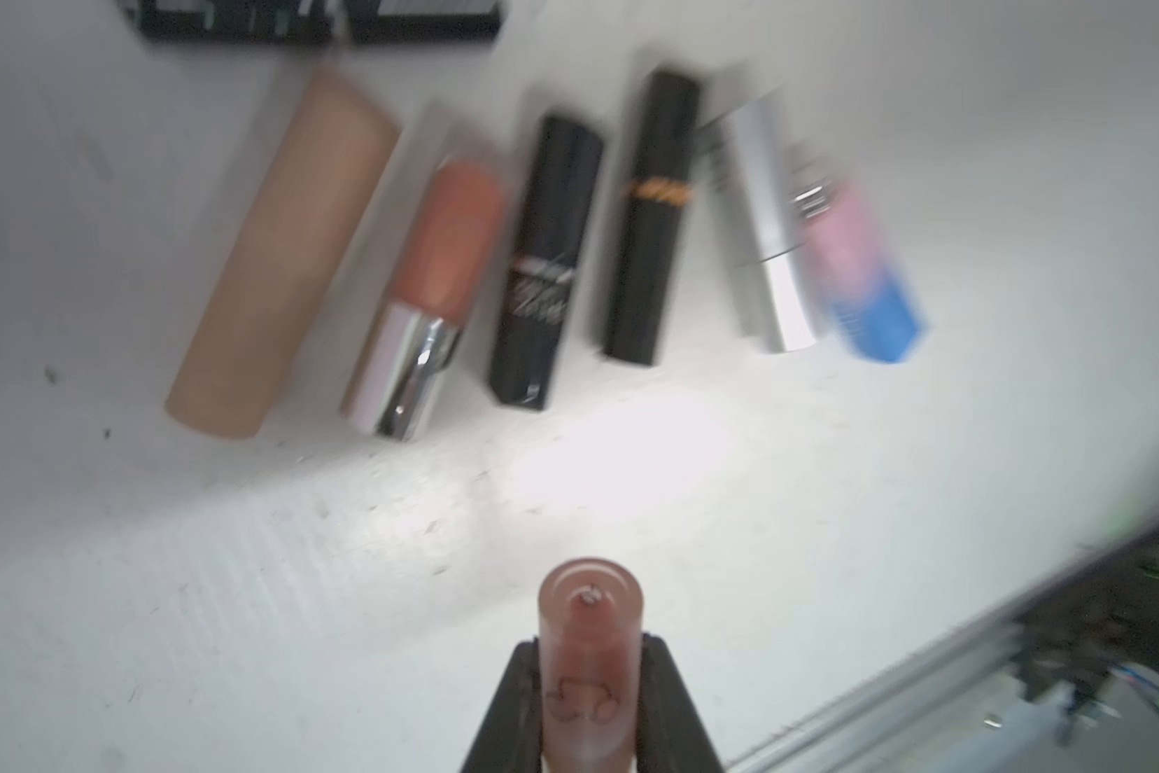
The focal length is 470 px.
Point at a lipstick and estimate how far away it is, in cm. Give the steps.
Location: (555, 211)
Edge pixels: (514, 255), (575, 269)
Size in pixels = √((575 - 514)² + (269 - 255)²) = 63 px
Real size ≈ 1.8 cm
Distance from the camera = focal length × real size / size in pixels = 470 × 1.8 / 63 = 13.4 cm
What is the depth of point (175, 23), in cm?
9.6
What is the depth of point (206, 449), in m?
0.127
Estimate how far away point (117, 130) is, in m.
0.107
